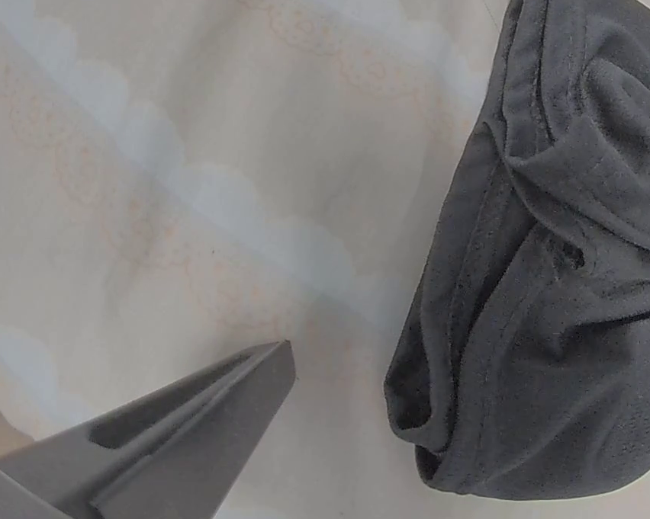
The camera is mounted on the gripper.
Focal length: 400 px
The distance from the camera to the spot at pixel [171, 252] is 11.4 centimeters.
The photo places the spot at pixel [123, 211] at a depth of 11.4 centimeters.
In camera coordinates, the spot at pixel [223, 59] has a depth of 11.6 centimeters.
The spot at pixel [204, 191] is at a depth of 11.5 centimeters.
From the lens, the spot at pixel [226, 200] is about 11.5 centimeters away.
